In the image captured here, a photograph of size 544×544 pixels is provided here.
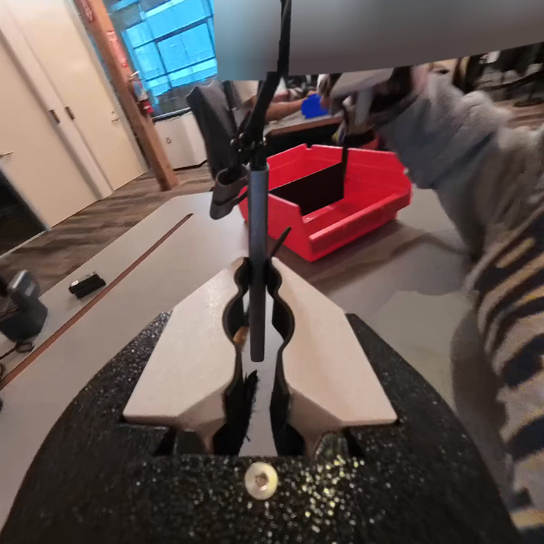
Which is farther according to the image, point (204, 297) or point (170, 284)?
point (170, 284)

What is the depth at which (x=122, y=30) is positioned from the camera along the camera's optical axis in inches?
181.71

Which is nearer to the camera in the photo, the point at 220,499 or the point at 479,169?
the point at 220,499

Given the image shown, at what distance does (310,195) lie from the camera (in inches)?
21.88

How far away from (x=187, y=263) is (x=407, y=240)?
385mm

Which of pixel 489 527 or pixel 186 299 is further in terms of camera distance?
pixel 186 299

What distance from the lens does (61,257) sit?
265.7 cm

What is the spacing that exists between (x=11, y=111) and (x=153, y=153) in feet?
5.33

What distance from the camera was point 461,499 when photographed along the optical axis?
50 mm

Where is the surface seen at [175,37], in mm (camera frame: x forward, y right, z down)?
(4882, -1656, -3949)

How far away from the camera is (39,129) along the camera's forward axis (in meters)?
3.48

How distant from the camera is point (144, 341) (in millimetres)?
81

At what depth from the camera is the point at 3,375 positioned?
1.229 feet

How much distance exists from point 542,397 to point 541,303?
56 mm

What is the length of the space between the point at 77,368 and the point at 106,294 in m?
0.18

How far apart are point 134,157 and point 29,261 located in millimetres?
2849

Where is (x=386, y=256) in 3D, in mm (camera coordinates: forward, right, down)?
(425, 168, -21)

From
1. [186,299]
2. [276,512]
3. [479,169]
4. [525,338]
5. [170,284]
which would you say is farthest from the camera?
[170,284]

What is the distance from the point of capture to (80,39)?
4006 mm

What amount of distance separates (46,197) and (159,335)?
15.042 ft

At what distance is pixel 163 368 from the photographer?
0.238ft

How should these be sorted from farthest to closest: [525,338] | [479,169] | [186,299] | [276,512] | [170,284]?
[170,284] → [479,169] → [525,338] → [186,299] → [276,512]

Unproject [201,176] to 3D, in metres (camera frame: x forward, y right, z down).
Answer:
(3.975, -1.019, -1.326)
